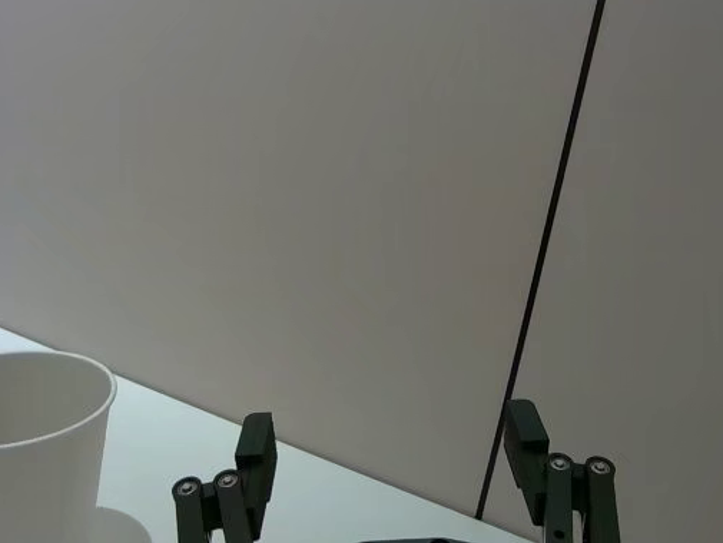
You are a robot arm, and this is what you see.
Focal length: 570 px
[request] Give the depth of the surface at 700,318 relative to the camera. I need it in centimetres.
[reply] I'd say 30.9 centimetres.
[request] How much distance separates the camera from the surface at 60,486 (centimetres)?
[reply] I'd estimate 26.3 centimetres.
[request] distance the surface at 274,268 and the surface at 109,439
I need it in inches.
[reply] Straight line: 7.8 inches.
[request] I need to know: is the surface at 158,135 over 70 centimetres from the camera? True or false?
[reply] False
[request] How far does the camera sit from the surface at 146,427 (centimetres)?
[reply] 47.5 centimetres or so.
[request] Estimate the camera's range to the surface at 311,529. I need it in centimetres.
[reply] Maybe 38.8 centimetres.
